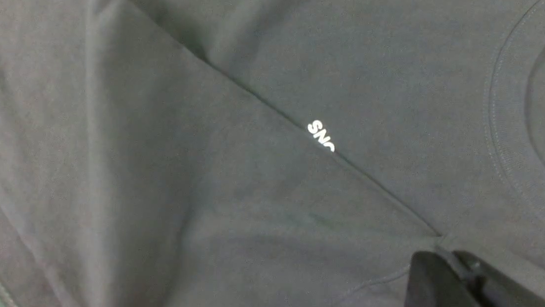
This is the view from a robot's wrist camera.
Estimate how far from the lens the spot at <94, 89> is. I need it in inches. approximately 12.2 inches
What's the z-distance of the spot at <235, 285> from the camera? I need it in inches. approximately 11.1 inches
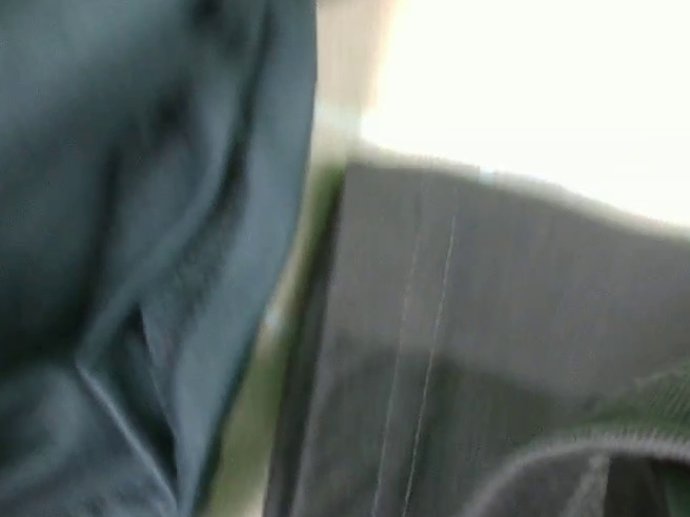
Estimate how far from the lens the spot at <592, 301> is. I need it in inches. approximately 7.3 inches
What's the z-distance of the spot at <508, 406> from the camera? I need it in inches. approximately 7.1 inches
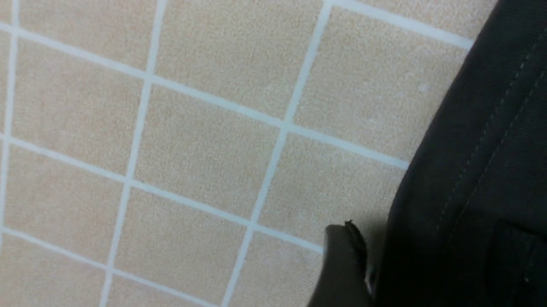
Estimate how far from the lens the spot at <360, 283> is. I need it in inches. approximately 3.4 inches
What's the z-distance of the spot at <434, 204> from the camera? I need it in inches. approximately 4.7 inches
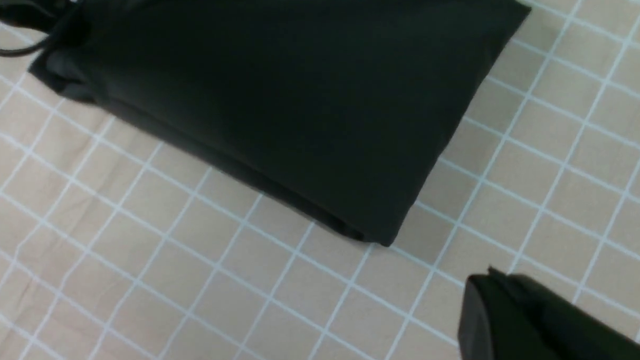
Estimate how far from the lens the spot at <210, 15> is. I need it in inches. approximately 15.9 inches
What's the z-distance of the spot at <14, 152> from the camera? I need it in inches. approximately 15.9 inches
